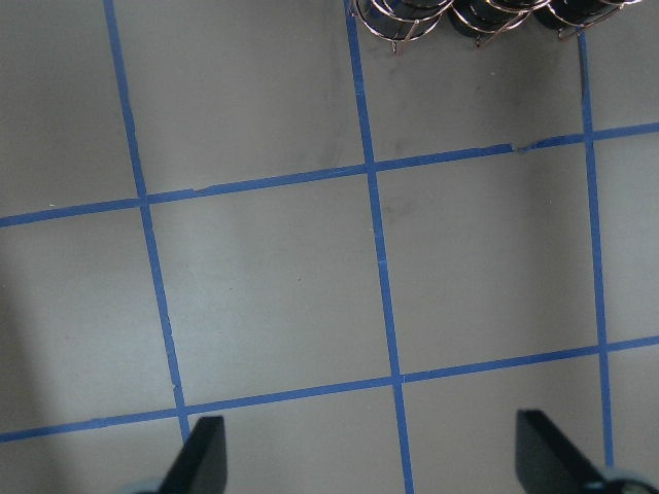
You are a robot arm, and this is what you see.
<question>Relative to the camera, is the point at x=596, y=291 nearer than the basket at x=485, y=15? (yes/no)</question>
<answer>No</answer>
